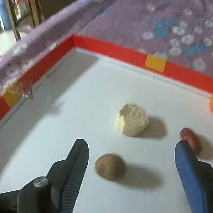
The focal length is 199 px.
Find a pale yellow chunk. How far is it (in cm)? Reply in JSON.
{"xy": [132, 119], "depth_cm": 18.5}
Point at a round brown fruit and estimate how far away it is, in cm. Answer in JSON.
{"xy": [110, 167], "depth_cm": 14.8}
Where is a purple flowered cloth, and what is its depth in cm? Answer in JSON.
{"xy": [182, 23], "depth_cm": 35.6}
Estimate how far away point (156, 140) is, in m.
0.191
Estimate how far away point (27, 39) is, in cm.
28.1
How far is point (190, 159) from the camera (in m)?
0.096
